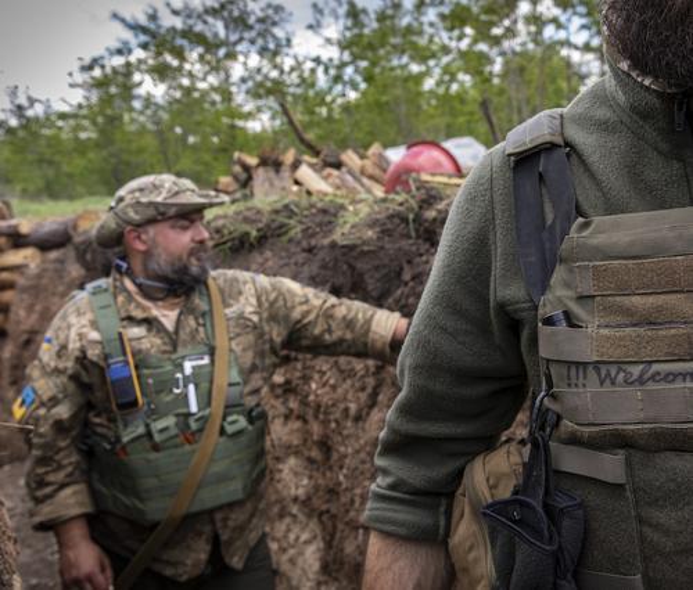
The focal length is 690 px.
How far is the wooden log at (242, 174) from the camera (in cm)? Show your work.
Edge pixels: (241, 164), (241, 187)
True span ≈ 28.2 cm
Span in the image = 187 − 164 = 23 px
Distance from the camera = focal length × true span ÷ span in the image = 690 × 28.2 ÷ 23 = 846.0 cm
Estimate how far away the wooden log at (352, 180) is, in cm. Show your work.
Edge pixels: (342, 167), (366, 193)
True span ≈ 37.0 cm
Span in the image = √((366 − 342)² + (193 − 167)²) = 35 px
Distance from the camera = focal length × true span ÷ span in the image = 690 × 37.0 ÷ 35 = 729.4 cm
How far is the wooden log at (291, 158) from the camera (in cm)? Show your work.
Edge pixels: (291, 147), (291, 170)
True span ≈ 26.2 cm
Span in the image = 170 − 147 = 23 px
Distance from the camera = focal length × true span ÷ span in the image = 690 × 26.2 ÷ 23 = 786.0 cm
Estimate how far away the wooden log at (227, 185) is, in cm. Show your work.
Edge pixels: (215, 187), (240, 187)
True span ≈ 31.1 cm
Span in the image = 240 − 215 = 25 px
Distance from the camera = focal length × true span ÷ span in the image = 690 × 31.1 ÷ 25 = 858.4 cm
